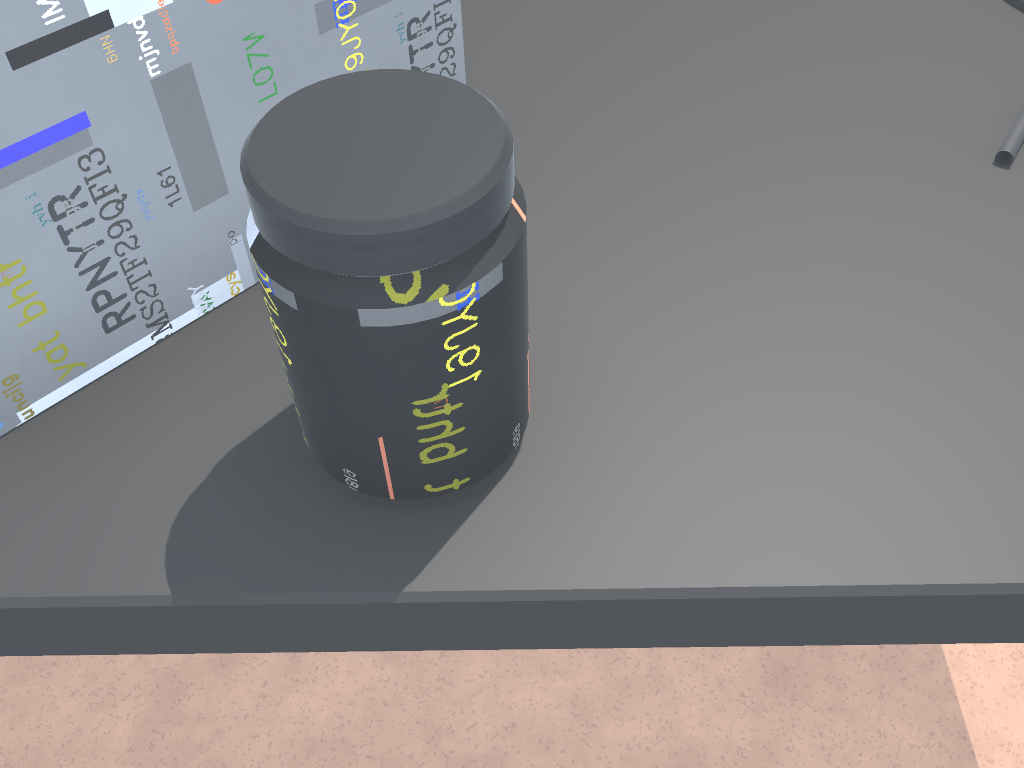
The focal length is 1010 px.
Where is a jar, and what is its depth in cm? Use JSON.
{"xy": [394, 276], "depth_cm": 21.2}
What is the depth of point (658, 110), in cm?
38.9
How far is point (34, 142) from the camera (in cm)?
25.0
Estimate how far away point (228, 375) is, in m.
0.303
